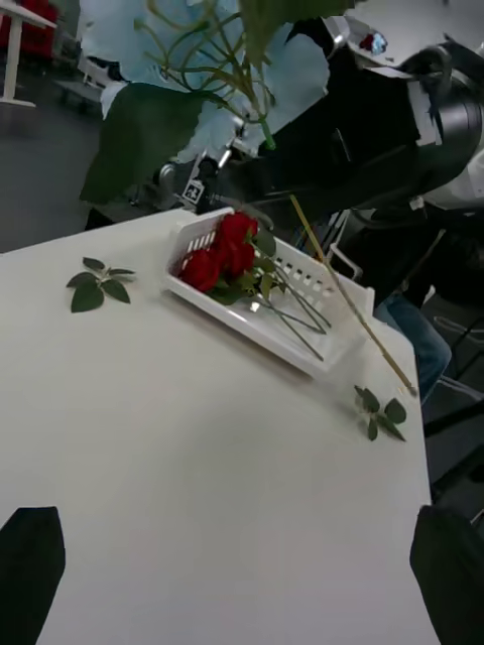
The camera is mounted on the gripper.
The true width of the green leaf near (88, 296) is 0.047 meters.
